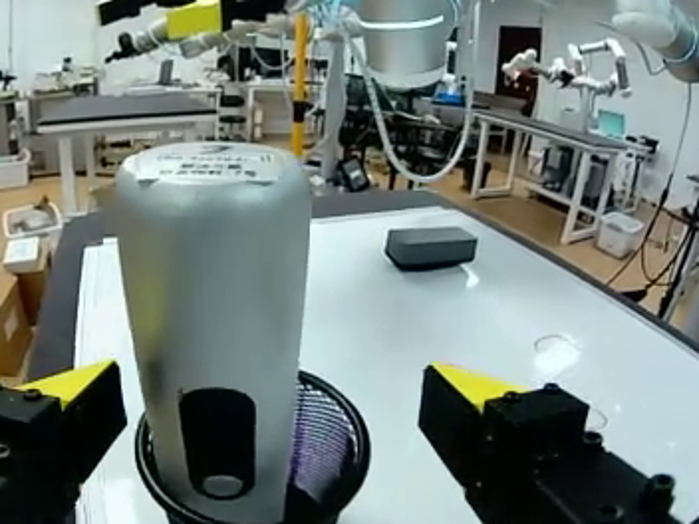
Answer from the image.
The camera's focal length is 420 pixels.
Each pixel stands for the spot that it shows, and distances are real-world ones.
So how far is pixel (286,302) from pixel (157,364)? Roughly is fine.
4 centimeters.
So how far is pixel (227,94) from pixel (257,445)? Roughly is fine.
460 centimeters.
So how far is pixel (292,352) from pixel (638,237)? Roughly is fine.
384 centimeters.
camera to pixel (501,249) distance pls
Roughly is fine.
59 centimeters.
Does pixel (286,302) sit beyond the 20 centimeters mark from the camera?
No.
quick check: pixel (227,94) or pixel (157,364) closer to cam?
Pixel (157,364).
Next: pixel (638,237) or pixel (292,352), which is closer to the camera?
Pixel (292,352).
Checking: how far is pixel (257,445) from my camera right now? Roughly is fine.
12 centimeters.
